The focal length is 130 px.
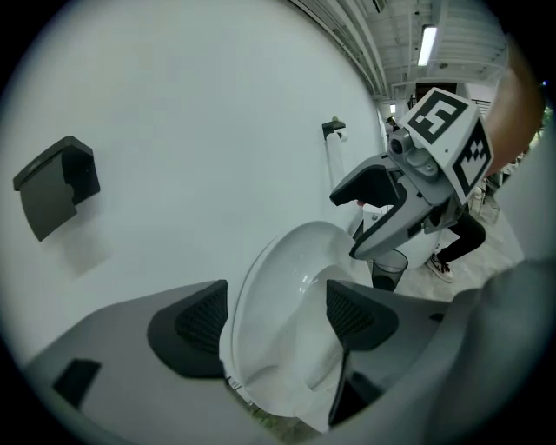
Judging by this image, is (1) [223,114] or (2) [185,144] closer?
(2) [185,144]

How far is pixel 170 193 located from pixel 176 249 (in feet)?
0.456

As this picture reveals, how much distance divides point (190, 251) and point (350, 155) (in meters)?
1.265

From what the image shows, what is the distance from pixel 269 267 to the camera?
5.66 inches

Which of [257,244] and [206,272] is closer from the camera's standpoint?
[206,272]

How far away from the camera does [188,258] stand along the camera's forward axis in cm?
29.6

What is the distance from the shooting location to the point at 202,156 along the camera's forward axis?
289 millimetres

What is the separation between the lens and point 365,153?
1319 mm

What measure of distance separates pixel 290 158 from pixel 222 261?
457 mm

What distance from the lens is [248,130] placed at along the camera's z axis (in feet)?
1.187

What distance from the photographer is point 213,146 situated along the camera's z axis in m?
0.302

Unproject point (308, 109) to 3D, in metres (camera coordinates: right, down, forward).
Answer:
(0.168, -0.576, 0.550)

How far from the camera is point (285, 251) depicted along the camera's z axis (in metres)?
0.157

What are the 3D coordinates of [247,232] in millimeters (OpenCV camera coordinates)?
(-95, 40, 412)

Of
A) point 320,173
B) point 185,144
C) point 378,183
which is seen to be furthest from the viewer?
point 320,173

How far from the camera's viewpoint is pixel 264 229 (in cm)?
46.1

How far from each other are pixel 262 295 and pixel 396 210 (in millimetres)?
161

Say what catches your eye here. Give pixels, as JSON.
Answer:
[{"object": "seat", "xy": [291, 304]}]
